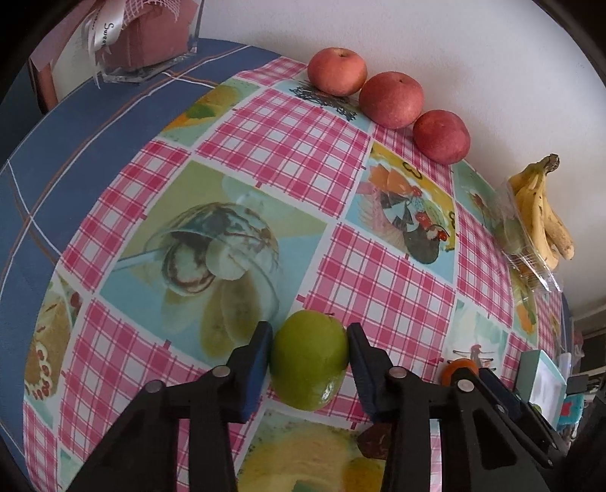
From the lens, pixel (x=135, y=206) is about 0.122 metres away.
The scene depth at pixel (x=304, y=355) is 0.095 metres.
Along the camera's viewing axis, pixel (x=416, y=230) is 0.180 metres out.
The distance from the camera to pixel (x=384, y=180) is 0.187 metres.
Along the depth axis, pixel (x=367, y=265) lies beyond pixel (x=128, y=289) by 0.049 metres.
